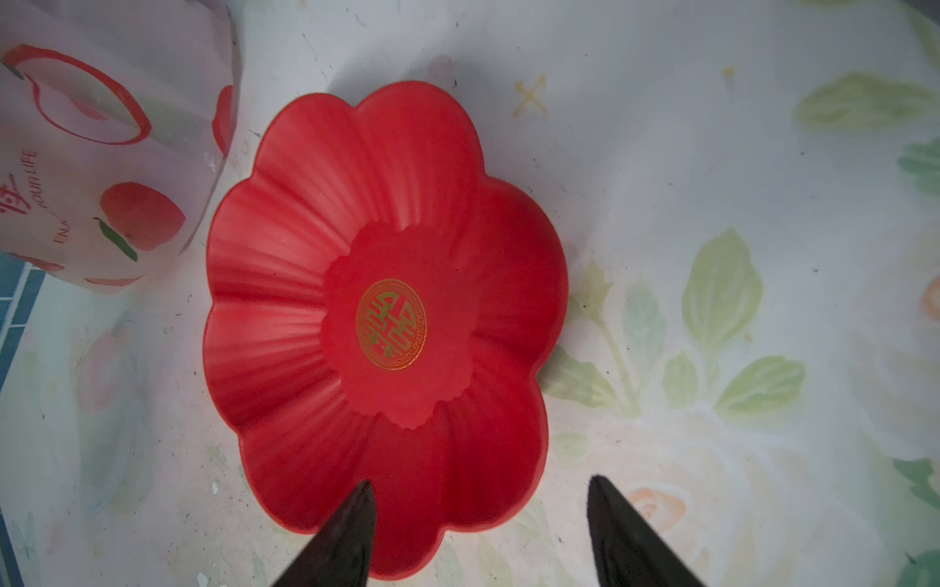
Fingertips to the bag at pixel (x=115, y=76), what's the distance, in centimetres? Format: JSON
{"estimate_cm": 34.9}

